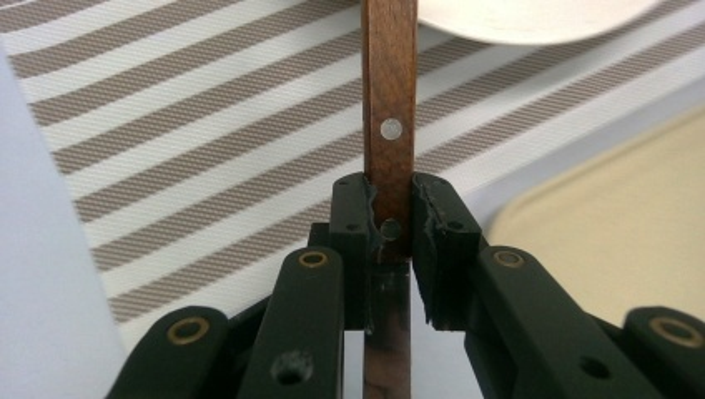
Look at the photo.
**depth from camera for the grey-and-white striped placemat at 207,142
Round it. Write numbers in words.**
Sixteen centimetres.

**Could you estimate how far the white round ceramic plate at 532,17 is from the camera? Round it. Write numbers in words.**
Fifteen centimetres.

**Locate a beige rectangular plastic tray with one point.**
614,225

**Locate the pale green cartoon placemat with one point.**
Not in frame.

